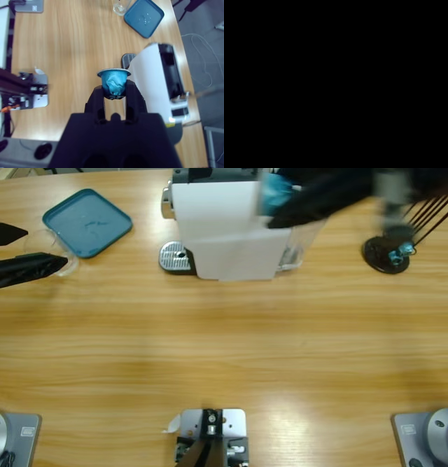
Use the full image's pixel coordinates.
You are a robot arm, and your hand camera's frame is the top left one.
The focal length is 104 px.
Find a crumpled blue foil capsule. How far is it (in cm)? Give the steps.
Position in the image: (113, 83)
Endpoints: (113, 68), (115, 99)
Span in pixels = sqrt((115 - 113)^2 + (99 - 68)^2) = 31 px
Actual span ≈ 3.1 cm
Distance from the camera = focal length * actual span / span in pixels = 104 * 3.1 / 31 = 10.4 cm
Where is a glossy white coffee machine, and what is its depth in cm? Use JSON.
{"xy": [159, 78], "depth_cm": 25.1}
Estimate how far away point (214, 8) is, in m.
2.273
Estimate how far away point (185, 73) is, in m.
0.567
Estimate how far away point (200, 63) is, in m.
1.754
